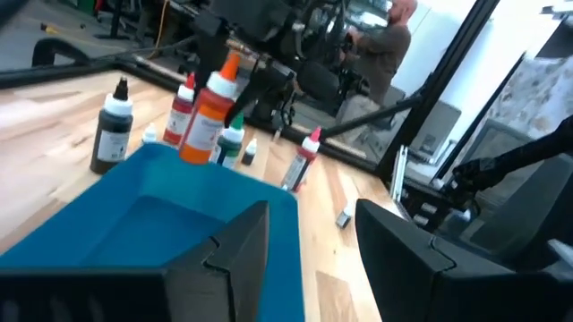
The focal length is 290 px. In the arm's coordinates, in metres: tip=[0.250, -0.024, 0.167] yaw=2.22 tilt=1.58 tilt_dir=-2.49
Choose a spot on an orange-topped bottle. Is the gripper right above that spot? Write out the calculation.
Orange-topped bottle: at (213, 103)
Going straight down, the gripper lands: below the image
Error right in the image ≈ -0.082 m
Error up in the image ≈ 0.183 m
Image right, in the arm's axes = (cos(yaw), sin(yaw)) = (cos(2.22), sin(2.22)) = (-0.605, 0.797)
Image up, in the arm's axes = (-sin(yaw), cos(yaw)) = (-0.797, -0.605)
Move = error right × image right + error up × image up = -0.082 × (-0.605, 0.797) + 0.183 × (-0.797, -0.605) = (-0.096, -0.176) m
New position = tip + move = (0.250, -0.024) + (-0.096, -0.176) = (0.154, -0.200) m
Distance to move = √((-0.096)² + (-0.176)²) = 0.200 m
Lined up (within 0.02 m)? 0.200 ≥ 0.02, so no
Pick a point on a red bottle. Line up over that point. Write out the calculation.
Red bottle: at (307, 151)
Going straight down, the gripper lands: below the image
Error right in the image ≈ 0.055 m
Error up in the image ≈ 0.372 m
Image right, in the arm's axes = (cos(yaw), sin(yaw)) = (cos(2.22), sin(2.22)) = (-0.605, 0.797)
Image up, in the arm's axes = (-sin(yaw), cos(yaw)) = (-0.797, -0.605)
Move = error right × image right + error up × image up = 0.055 × (-0.605, 0.797) + 0.372 × (-0.797, -0.605) = (-0.330, -0.181) m
New position = tip + move = (0.250, -0.024) + (-0.330, -0.181) = (-0.080, -0.205) m
Distance to move = √((-0.330)² + (-0.181)²) = 0.376 m
Already lined up (within 0.02 m)? 0.376 ≥ 0.02, so no
